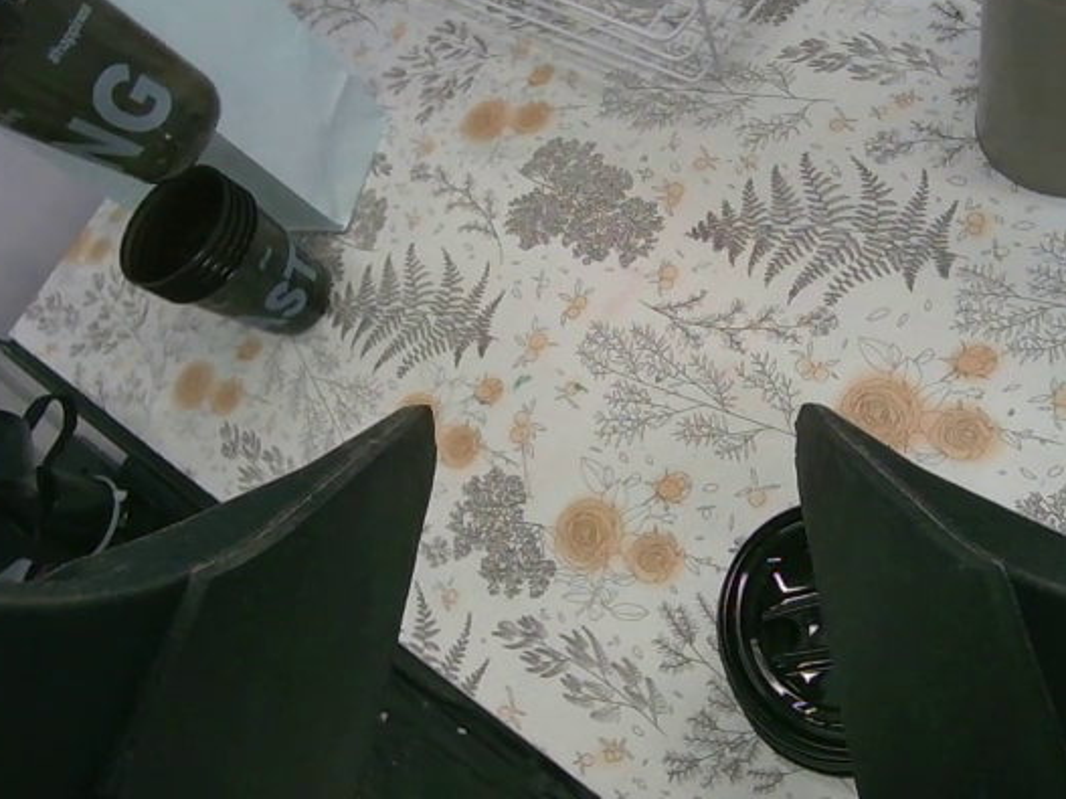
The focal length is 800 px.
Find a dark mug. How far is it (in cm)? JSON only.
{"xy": [77, 79], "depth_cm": 36.3}
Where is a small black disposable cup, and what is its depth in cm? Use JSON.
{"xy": [217, 253], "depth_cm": 49.1}
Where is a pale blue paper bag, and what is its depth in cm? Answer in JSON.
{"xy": [302, 130], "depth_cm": 57.0}
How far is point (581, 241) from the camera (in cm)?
52.9
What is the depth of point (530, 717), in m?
0.419
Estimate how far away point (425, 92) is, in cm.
64.6
